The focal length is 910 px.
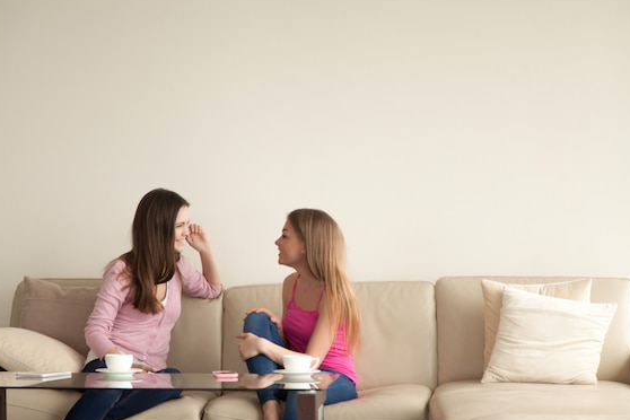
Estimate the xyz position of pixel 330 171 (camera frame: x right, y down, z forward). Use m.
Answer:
(0.07, -0.18, 4.17)

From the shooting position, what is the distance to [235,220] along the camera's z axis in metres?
4.19

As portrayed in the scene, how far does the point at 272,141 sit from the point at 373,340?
1074 millimetres

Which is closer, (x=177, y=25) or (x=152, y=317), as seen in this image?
(x=152, y=317)

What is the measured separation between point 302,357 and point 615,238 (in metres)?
2.02

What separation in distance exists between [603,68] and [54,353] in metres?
2.65

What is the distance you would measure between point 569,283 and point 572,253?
1.58 feet

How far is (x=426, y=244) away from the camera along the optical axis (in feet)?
13.5

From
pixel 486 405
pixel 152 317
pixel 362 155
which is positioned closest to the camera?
pixel 486 405

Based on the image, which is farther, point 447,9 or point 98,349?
point 447,9

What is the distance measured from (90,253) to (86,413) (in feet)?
4.72

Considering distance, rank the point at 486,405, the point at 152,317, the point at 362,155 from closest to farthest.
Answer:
the point at 486,405
the point at 152,317
the point at 362,155

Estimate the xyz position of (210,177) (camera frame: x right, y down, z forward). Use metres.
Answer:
(-0.48, -0.15, 4.22)

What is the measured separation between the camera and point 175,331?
12.4 ft

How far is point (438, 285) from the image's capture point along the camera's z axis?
3812mm

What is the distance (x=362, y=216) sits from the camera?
4140 mm

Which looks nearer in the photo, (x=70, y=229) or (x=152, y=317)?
(x=152, y=317)

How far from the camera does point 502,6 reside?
416cm

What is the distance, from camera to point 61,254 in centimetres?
430

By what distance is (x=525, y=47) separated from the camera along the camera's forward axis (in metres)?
4.14

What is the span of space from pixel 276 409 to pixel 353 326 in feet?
1.69

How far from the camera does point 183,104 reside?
426 centimetres

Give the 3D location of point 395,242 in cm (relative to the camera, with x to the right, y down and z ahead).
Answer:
(36, 15, 412)
